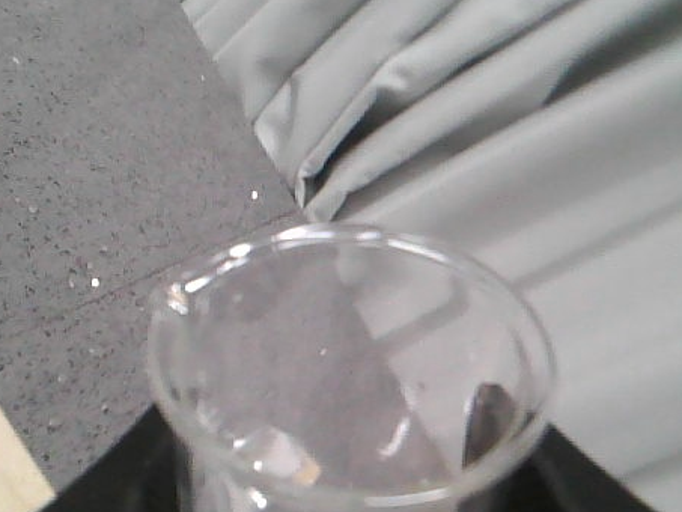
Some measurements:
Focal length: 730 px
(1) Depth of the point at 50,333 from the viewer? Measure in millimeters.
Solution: About 379 mm from the camera.
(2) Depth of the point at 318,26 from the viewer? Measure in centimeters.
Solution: It's roughly 57.1 cm from the lens.
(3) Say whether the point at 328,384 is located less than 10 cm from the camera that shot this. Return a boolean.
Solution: false
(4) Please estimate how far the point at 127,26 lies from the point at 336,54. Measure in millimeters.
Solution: It's about 156 mm.
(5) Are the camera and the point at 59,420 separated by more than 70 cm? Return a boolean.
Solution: false
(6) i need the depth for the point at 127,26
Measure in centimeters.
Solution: 54.4 cm or so.
